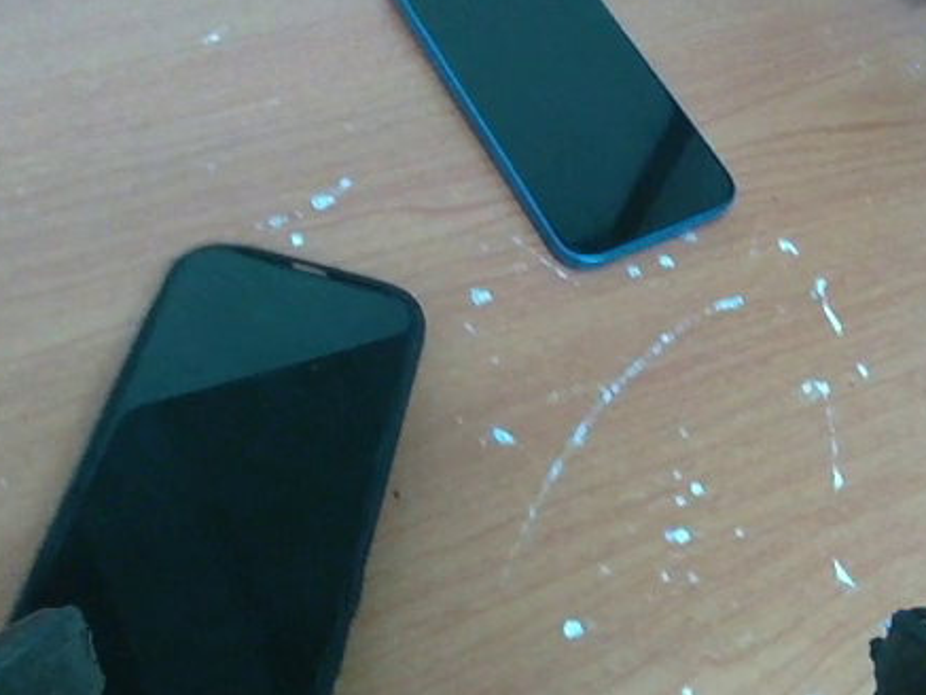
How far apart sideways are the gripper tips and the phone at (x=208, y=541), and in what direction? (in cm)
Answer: Around 6.7 centimeters to the left.
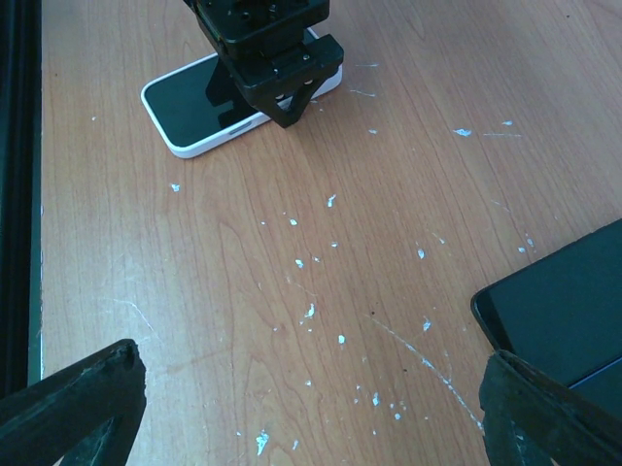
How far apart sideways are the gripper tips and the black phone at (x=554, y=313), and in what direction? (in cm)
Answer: Around 15.3 centimeters to the right.
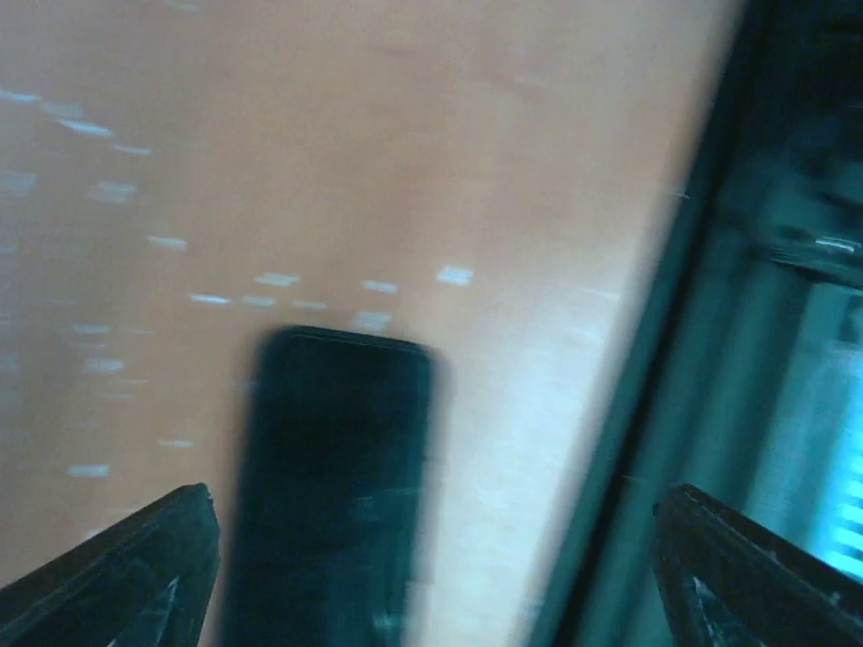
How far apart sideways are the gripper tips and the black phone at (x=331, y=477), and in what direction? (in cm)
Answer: Around 4.1 centimeters to the left.
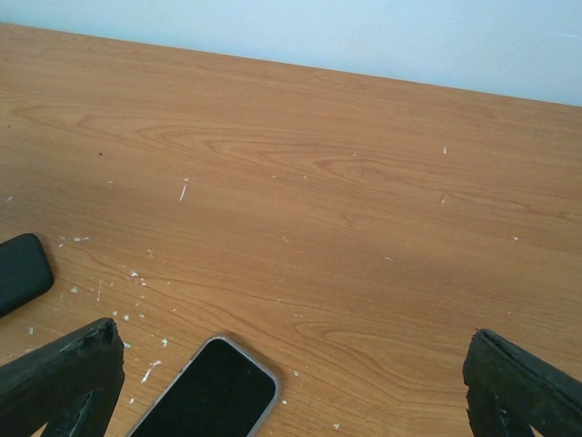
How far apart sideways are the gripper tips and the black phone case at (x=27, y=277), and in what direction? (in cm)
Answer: Around 25.6 centimeters to the left.
